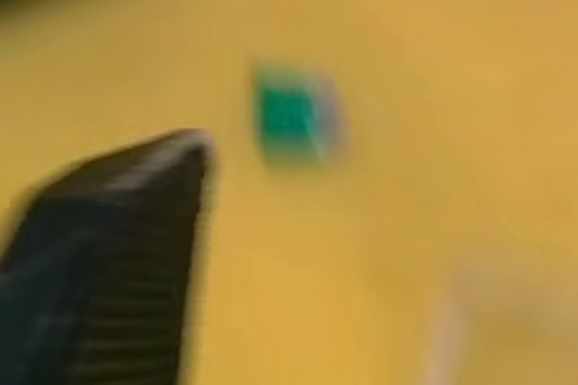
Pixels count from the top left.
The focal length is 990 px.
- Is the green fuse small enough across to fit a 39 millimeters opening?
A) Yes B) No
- A) Yes
